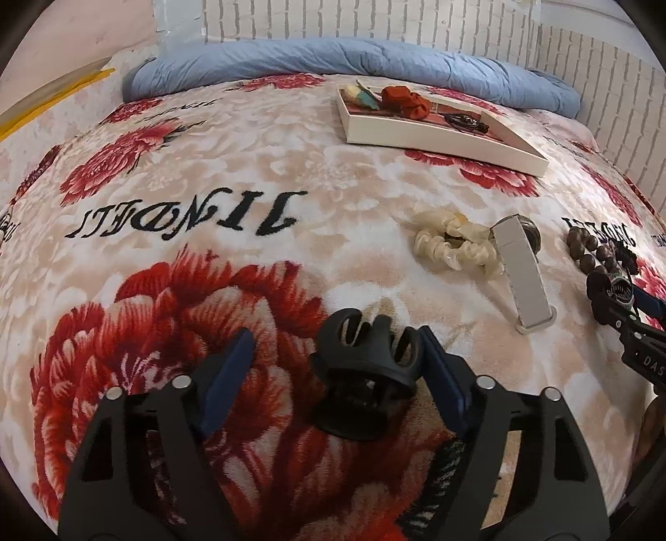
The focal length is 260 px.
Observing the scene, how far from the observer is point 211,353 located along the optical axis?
0.110m

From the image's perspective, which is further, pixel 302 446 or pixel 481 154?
pixel 481 154

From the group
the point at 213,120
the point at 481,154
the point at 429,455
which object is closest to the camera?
the point at 429,455

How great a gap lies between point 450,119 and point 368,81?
1.206 feet

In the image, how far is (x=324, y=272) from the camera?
0.499ft

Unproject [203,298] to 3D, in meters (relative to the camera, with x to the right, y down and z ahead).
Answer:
(-0.072, 0.019, 0.131)

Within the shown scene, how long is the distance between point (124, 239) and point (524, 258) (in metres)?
0.287

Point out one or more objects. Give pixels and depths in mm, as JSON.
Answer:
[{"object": "cream scrunchie", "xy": [456, 246], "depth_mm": 149}, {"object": "watch", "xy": [522, 271], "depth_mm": 117}, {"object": "tray", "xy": [437, 139], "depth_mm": 269}]

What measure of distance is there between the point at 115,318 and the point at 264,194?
0.489 ft

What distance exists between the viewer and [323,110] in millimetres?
372

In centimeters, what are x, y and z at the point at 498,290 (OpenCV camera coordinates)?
(11.1, 1.7, 14.7)

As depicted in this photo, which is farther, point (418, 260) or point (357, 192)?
point (357, 192)

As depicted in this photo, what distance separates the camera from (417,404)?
10.2 centimetres

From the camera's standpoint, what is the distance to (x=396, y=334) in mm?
127

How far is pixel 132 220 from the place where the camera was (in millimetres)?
180

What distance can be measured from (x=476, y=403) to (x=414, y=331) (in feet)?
0.155

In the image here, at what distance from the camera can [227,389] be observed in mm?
78

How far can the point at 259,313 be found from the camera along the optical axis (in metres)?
0.128
